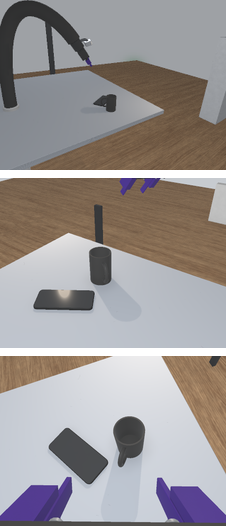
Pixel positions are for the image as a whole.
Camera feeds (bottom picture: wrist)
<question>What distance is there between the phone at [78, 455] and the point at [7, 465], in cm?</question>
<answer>20.3</answer>
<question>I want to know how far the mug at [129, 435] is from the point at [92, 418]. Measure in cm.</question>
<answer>11.9</answer>
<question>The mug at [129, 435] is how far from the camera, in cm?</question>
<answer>44.2</answer>
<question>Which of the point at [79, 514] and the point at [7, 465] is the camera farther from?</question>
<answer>point at [7, 465]</answer>
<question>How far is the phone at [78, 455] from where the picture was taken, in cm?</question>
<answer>43.5</answer>
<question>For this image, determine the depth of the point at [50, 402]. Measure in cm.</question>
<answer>51.5</answer>
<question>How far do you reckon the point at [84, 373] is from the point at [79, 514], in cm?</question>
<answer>41.0</answer>
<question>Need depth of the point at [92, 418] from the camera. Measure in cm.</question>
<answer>47.8</answer>
